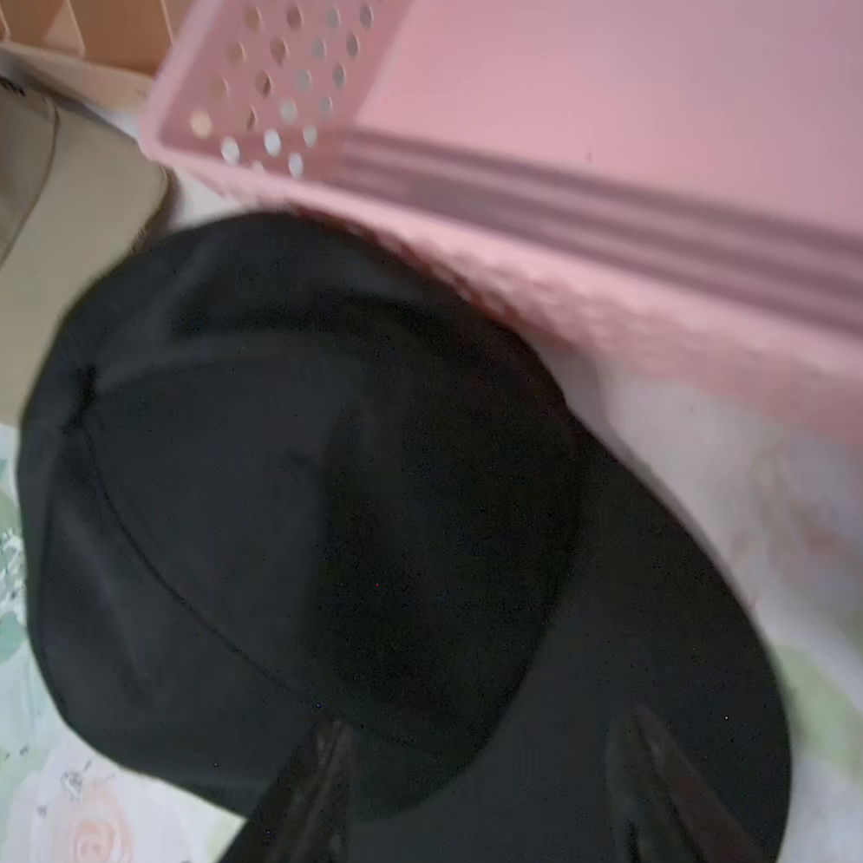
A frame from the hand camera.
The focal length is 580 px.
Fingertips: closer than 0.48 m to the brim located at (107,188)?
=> yes
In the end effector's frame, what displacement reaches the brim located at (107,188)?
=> left 0.202 m, up 0.041 m, forward 0.275 m
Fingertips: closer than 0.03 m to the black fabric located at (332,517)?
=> no
